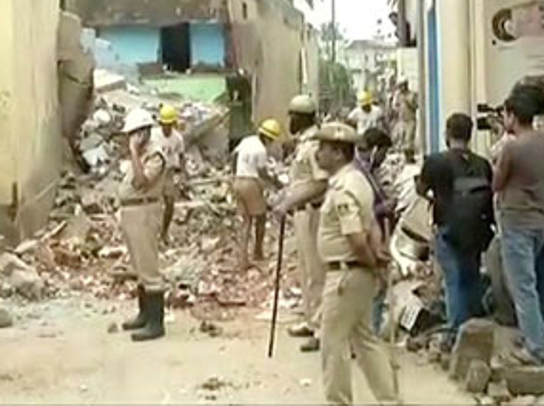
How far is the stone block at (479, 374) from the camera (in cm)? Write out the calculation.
Endpoints: (483, 360), (472, 393)
Actual size ≈ 20.2 cm
Size in pixels = √((483 − 472)² + (393 − 360)²) = 35 px
Focal length ≈ 1260 px
Depth = focal length × actual size ÷ size in pixels = 1260 × 20.2 ÷ 35 = 727.2 cm
